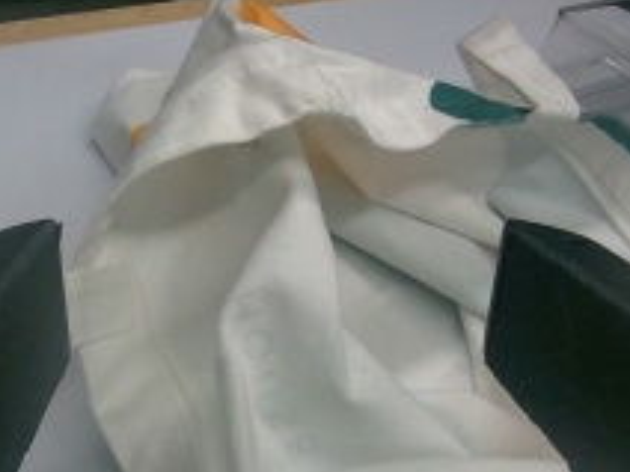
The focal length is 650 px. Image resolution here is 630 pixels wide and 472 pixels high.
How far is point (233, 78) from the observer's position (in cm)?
21.5

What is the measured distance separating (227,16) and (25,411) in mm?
198

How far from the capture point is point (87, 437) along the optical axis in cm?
22.6

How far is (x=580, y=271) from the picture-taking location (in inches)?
3.49

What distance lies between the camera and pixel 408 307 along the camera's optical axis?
1.047 ft

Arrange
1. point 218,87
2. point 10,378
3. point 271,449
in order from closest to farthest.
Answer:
point 10,378 < point 271,449 < point 218,87

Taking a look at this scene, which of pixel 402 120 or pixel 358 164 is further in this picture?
pixel 358 164

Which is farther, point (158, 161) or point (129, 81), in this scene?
point (129, 81)

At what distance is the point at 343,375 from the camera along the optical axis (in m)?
0.184

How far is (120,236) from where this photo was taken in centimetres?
22.4

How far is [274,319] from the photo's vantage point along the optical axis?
189 millimetres

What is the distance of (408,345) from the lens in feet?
0.975

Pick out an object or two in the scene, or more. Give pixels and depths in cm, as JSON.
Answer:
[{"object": "white tote bag", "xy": [322, 328], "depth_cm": 18.7}]

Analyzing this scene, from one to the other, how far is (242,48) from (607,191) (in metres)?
0.216

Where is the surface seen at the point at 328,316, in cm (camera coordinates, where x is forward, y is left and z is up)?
(18.8, -0.3, -2.3)

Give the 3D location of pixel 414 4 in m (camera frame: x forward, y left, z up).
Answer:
(0.600, -0.086, 0.204)

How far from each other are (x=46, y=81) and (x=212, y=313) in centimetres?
23.1

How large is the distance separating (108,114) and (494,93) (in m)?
0.193
